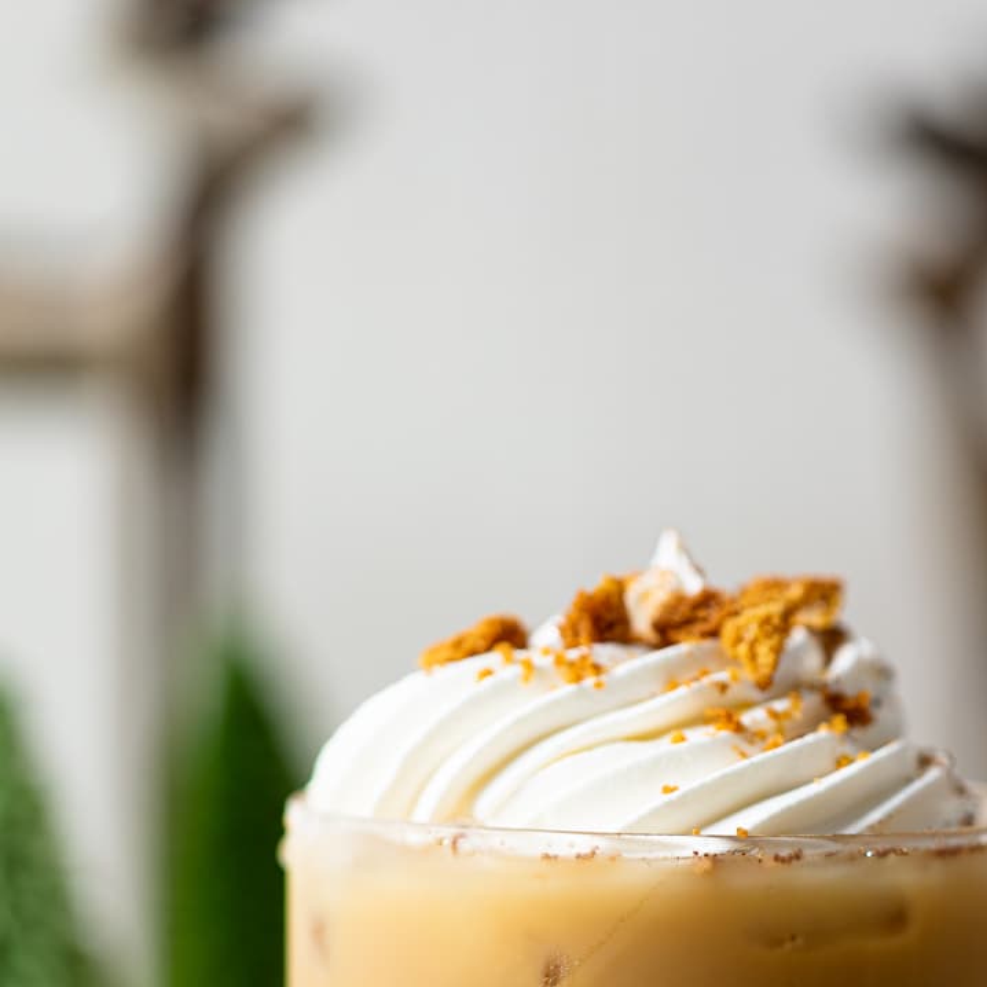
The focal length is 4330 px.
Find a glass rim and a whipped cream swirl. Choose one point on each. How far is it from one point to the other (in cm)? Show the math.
Glass rim: at (631, 844), depth ≈ 47.2 cm
Whipped cream swirl: at (644, 737), depth ≈ 48.4 cm
Offset across the image ≈ 1.2 cm
Depth offset = 48.4 - 47.2 = 1.2 cm
Total distance = sqrt(offset across the image^2 + depth offset^2) = sqrt(1.2^2 + 1.2^2) = 1.7 cm
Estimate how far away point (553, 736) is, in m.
0.485
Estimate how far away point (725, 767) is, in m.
0.480
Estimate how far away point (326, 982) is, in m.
0.494
